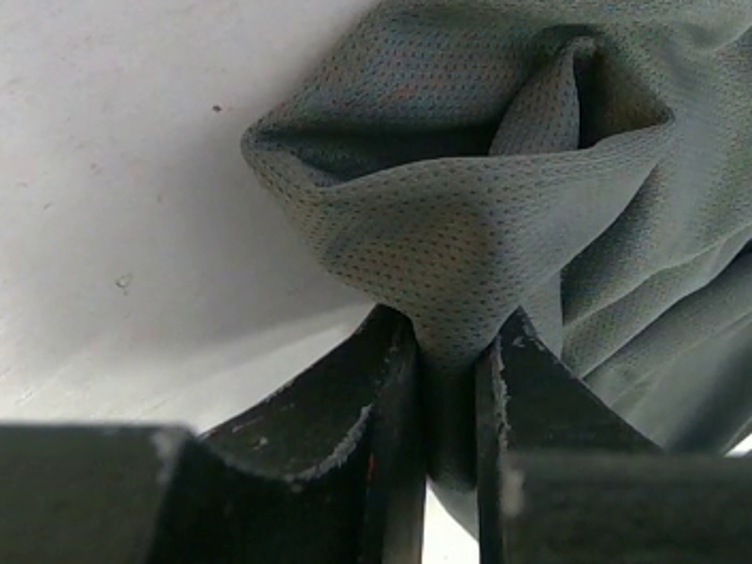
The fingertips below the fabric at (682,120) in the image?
Yes.
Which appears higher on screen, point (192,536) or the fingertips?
The fingertips.
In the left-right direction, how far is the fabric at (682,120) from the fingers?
Right by 3.9 centimeters.
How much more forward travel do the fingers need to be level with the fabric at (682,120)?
Approx. 2.1 centimeters.
